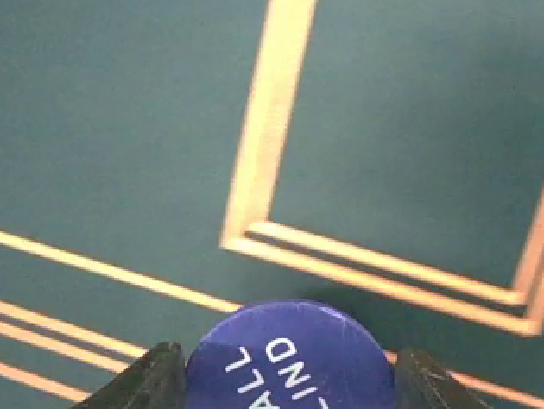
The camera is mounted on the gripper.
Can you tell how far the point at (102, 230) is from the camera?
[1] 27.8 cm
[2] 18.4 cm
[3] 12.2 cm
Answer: [2]
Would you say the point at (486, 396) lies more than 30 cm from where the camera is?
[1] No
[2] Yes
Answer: [1]
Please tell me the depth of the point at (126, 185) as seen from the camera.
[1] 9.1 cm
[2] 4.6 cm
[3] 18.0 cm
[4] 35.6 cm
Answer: [3]
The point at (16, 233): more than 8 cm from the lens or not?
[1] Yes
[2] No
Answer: [1]
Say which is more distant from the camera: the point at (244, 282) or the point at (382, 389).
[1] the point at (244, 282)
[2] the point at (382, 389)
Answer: [1]
